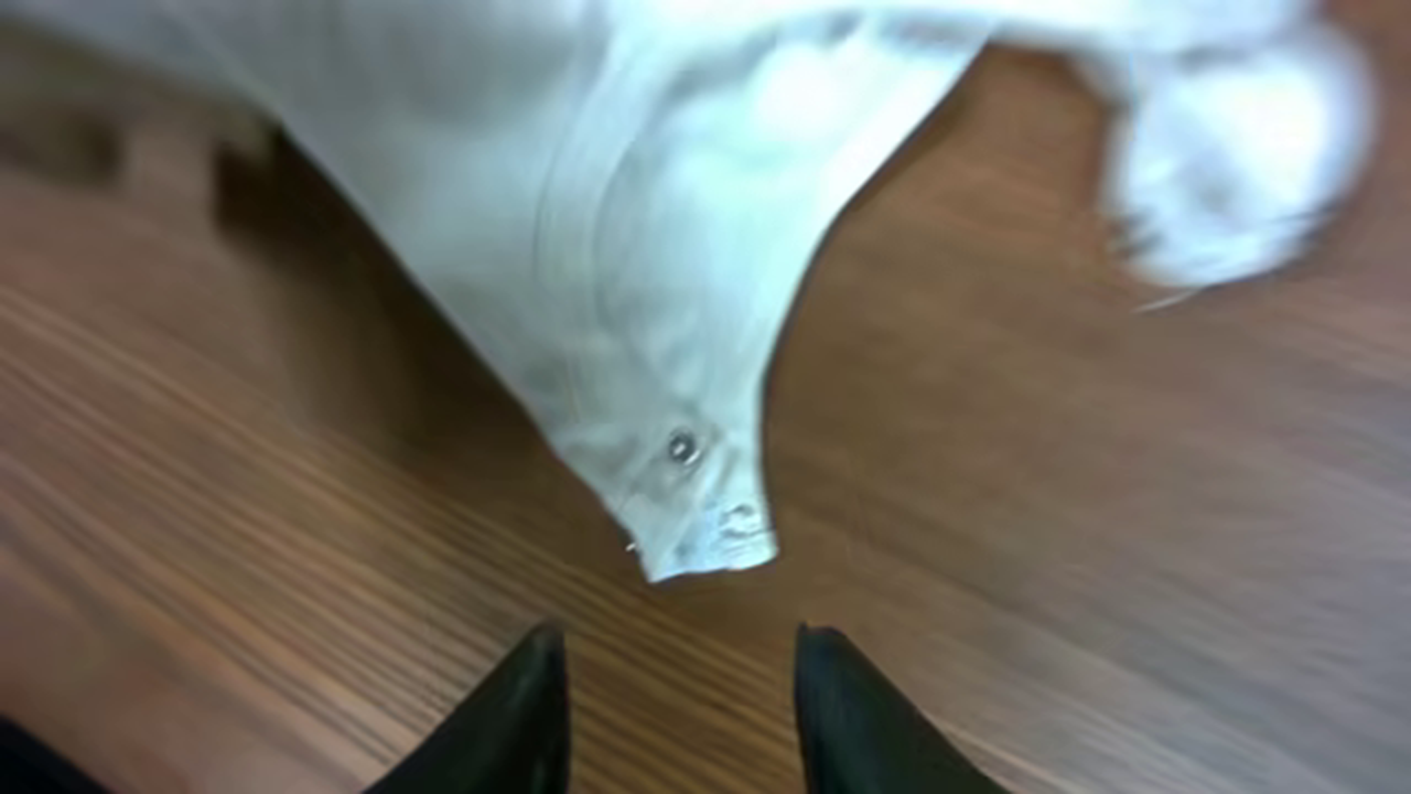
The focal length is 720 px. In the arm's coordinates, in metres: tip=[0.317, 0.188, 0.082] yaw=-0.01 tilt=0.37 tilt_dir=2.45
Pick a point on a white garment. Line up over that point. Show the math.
White garment: at (600, 155)
Spot straight below the gripper: (808, 460)
Gap right in the image ≈ -0.057 m
Gap up in the image ≈ 0.076 m
Image right, in the arm's axes = (cos(yaw), sin(yaw)) = (cos(-0.01), sin(-0.01)) = (1.000, -0.010)
Image up, in the arm's axes = (-sin(yaw), cos(yaw)) = (0.010, 1.000)
Move = gap right × image right + gap up × image up = -0.057 × (1.000, -0.010) + 0.076 × (0.010, 1.000) = (-0.056, 0.077) m
Goal = tip + move = (0.317, 0.188) + (-0.056, 0.077) = (0.261, 0.265) m
Length of the move = √((-0.056)² + 0.077²) = 0.095 m
Lined up before moving (within 0.02 m)? 0.095 ≥ 0.02, so no
